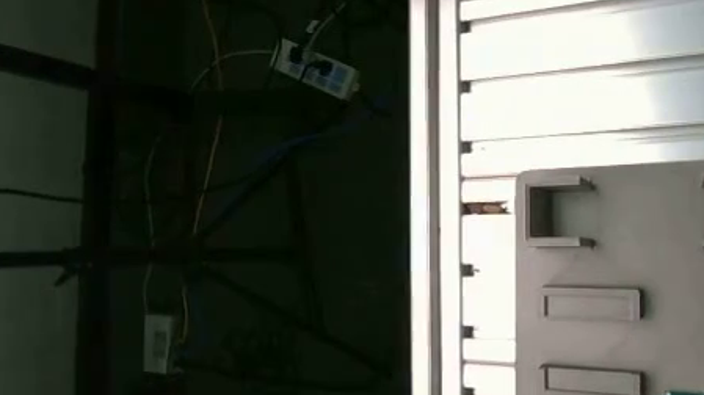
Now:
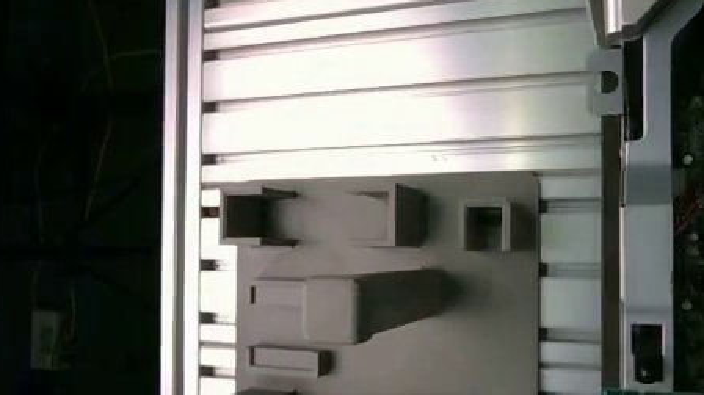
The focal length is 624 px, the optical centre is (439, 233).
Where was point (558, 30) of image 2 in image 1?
out of view
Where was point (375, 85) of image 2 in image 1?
[691, 54]
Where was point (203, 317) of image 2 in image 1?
[464, 331]
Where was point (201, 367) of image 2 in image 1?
[463, 389]
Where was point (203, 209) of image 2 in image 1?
[463, 205]
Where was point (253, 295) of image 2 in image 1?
[546, 306]
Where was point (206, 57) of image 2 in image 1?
[461, 29]
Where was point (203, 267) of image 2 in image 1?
[463, 272]
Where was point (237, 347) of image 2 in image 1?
[517, 366]
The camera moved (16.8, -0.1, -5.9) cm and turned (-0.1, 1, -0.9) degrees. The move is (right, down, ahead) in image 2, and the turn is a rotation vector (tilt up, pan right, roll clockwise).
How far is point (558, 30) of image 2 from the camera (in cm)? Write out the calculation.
Match in image 1: out of view, so can't triangulate
Depth ≈ 35.3 cm
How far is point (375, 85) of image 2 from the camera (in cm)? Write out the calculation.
Match in image 1: (691, 54)
Lens distortion: small
With the camera's turn undone = (691, 54) rotated by (0.1, -1, 0.9) degrees = (681, 58)
Disparity in x = 681 − 375 = 306 px
Pixels from centre = 681 − 439 = 242 px
Depth = (focal length × move right − pixels from centre × move ahead) / disparity = (624 × 16.8 − 242 × (-5.9)) / 306 = (10483.2 − (-1427.8)) / 306 = 11911 / 306 = 38.9 cm
